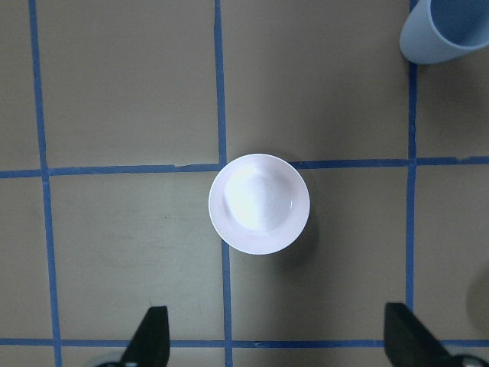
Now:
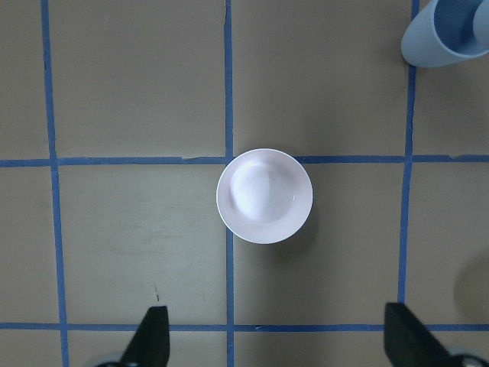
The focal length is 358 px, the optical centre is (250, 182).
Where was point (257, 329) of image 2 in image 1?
[256, 345]
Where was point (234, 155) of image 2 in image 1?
[227, 161]
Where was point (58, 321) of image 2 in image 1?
[51, 336]
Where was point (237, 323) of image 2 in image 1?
[235, 338]
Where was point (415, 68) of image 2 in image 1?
[415, 65]
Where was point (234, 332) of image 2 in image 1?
[233, 349]
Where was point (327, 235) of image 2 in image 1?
[328, 244]
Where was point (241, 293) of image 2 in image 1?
[238, 306]
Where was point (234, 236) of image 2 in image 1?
[230, 247]
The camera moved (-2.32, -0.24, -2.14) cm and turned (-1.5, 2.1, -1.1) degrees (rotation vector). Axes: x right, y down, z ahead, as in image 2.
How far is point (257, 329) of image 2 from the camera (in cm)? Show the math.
Same point in image 1: (256, 345)
Lens distortion: small
With the camera's turn undone = (256, 345) rotated by (1.5, -2.1, 1.1) degrees = (240, 334)
Parallax in x = 240 - 257 = -17 px
Pixels from centre = 240 - 250 = -10 px
Depth = (focal length * move right - pixels from centre * move ahead) / parallax = (358 * (-2.32) - (-10) * (-2.14)) / (-17) = (-830.56 - 21.4) / (-17) = -851.96 / (-17) = 50.1 cm
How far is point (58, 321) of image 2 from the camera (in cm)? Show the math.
Same point in image 1: (51, 336)
Lens distortion: small
With the camera's turn undone = (51, 336) rotated by (1.5, -2.1, 1.1) degrees = (33, 324)
Parallax in x = 33 - 58 = -25 px
Pixels from centre = 33 - 250 = -217 px
Depth = (focal length * move right - pixels from centre * move ahead) / parallax = (358 * (-2.32) - (-217) * (-2.14)) / (-25) = (-830.56 - 464.38) / (-25) = -1294.94 / (-25) = 51.8 cm
